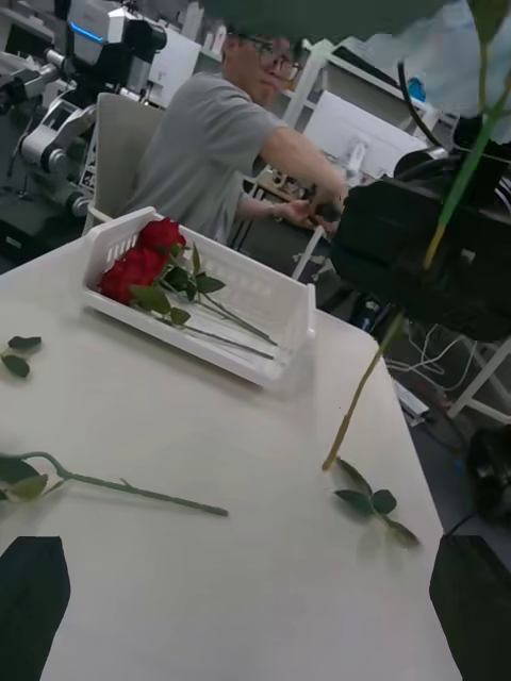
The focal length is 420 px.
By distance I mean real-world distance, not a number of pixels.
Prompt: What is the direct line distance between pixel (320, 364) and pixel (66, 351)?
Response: It comes to 475 millimetres.

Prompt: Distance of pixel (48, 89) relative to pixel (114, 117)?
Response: My estimate is 1260 millimetres.

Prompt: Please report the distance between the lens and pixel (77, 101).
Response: 2022 millimetres.

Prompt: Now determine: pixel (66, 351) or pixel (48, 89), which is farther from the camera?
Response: That's pixel (48, 89).

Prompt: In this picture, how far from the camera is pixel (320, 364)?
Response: It's 829 millimetres away.

